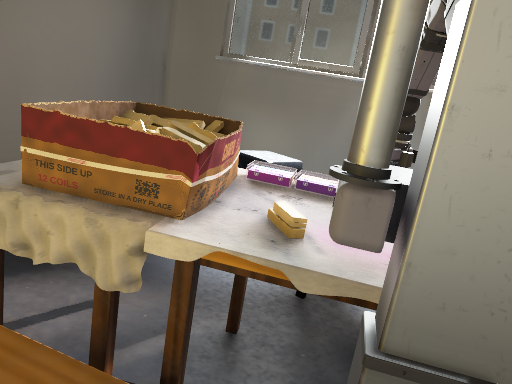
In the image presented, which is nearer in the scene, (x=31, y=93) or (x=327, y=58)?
(x=31, y=93)

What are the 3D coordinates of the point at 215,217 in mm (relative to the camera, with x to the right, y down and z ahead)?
(-102, 64, 1045)

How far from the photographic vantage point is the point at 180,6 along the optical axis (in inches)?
167.06

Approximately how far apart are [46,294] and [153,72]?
2861 millimetres

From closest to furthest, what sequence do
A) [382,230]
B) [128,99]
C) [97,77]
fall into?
[382,230]
[97,77]
[128,99]

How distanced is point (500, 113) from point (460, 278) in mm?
174

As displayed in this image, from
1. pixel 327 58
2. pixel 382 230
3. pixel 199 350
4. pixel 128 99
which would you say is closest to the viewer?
pixel 382 230

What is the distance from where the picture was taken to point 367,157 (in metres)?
0.49

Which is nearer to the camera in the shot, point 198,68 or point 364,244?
point 364,244

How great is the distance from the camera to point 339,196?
0.49 metres

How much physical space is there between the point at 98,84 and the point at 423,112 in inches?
114.28

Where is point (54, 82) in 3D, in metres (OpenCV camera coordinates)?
(-1.385, -0.753, 2.858)

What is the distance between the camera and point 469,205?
0.43 meters

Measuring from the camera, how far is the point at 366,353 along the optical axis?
472mm

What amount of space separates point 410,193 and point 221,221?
0.60 m

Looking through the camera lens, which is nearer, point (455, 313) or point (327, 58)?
point (455, 313)

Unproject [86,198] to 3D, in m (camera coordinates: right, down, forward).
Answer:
(-0.418, 0.016, 1.027)

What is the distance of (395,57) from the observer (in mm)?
463

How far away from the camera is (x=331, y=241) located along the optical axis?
1013 millimetres

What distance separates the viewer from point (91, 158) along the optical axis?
986 mm

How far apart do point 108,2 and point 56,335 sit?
264.6 cm

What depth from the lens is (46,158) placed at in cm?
101.7

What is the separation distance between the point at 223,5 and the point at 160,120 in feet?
10.30
